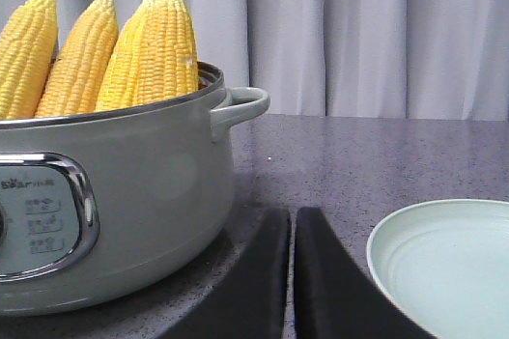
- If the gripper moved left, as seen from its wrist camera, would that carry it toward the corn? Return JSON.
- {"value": "yes"}
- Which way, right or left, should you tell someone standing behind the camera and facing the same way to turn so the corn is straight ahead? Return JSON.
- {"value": "left"}
